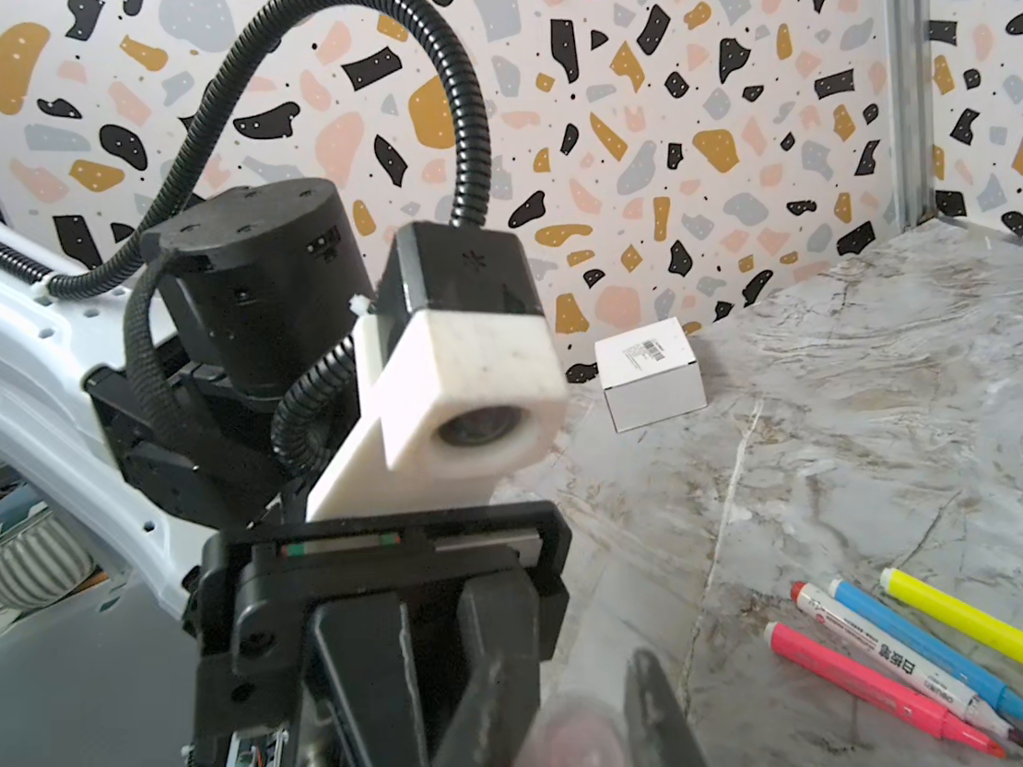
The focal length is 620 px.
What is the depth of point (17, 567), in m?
0.618
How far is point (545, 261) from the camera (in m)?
0.711
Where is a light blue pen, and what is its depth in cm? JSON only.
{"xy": [941, 651], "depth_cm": 34.0}
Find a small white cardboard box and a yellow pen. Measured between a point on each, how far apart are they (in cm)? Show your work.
Small white cardboard box: at (648, 369), depth: about 58.6 cm
Yellow pen: at (1007, 640), depth: about 33.6 cm
Offset across the image: about 20.5 cm
Depth offset = 58.6 - 33.6 = 25.0 cm
Straight-line distance = sqrt(offset across the image^2 + depth offset^2) = sqrt(20.5^2 + 25.0^2) = 32.3 cm
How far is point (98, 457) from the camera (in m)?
0.342
